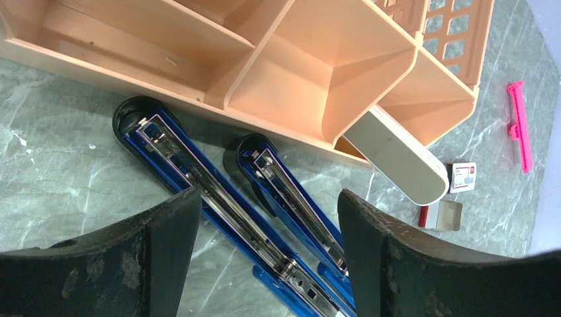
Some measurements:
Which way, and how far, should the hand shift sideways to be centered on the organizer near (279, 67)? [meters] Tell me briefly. About 0.005 metres right, I think.
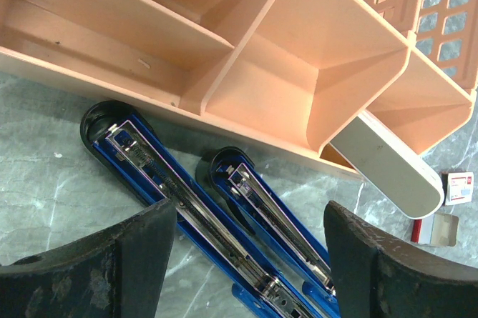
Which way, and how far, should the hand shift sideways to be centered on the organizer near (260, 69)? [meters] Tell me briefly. About 0.005 metres right, I think.
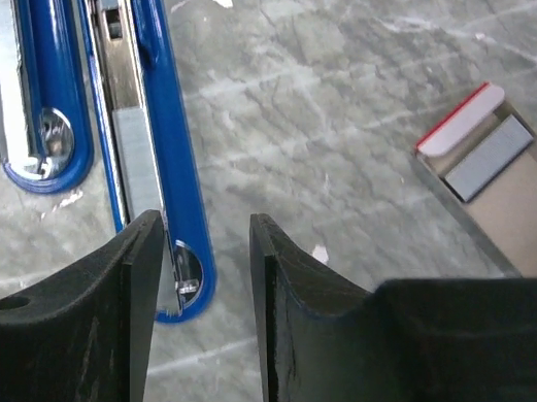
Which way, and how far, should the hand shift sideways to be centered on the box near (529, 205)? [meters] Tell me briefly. About 0.131 metres right, I think.
